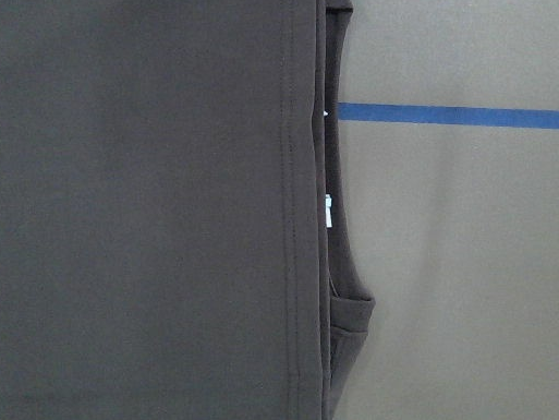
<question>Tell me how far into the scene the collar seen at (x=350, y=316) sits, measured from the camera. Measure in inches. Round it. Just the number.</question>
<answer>11</answer>
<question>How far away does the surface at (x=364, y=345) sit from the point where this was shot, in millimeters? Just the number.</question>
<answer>292</answer>
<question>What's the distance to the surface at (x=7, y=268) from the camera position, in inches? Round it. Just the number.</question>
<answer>12</answer>
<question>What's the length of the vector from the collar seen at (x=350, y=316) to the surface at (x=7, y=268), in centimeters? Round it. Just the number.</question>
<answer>21</answer>
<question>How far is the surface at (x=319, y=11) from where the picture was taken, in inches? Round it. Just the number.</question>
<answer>11</answer>
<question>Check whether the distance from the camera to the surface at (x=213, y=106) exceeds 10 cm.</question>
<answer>yes</answer>
